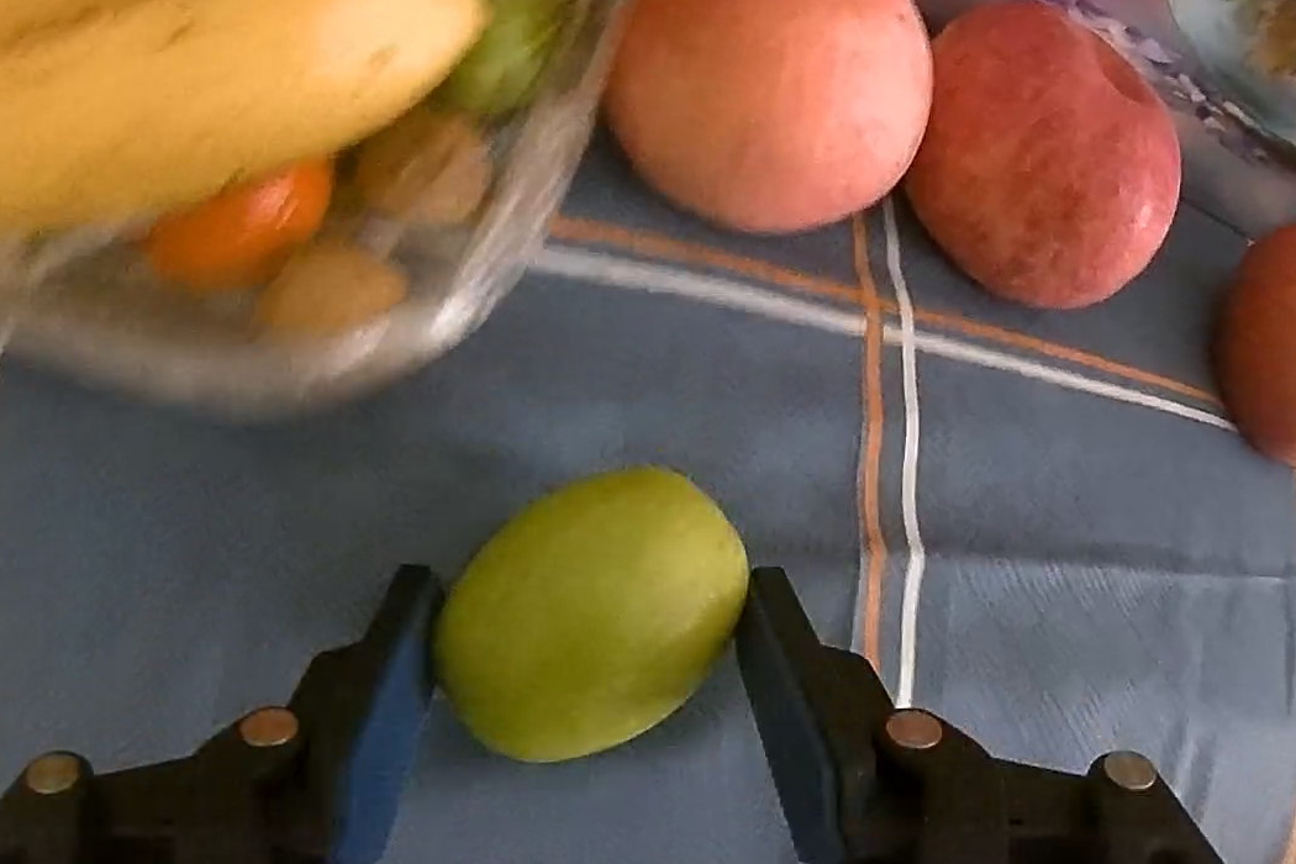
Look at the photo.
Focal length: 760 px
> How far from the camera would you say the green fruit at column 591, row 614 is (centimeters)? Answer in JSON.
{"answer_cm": 9.5}
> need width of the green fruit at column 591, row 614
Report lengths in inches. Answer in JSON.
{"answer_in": 1.9}
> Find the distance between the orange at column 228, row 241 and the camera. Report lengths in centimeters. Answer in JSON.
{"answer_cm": 12.5}
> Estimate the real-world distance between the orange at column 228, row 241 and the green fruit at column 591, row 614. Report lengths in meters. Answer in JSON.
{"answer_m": 0.090}
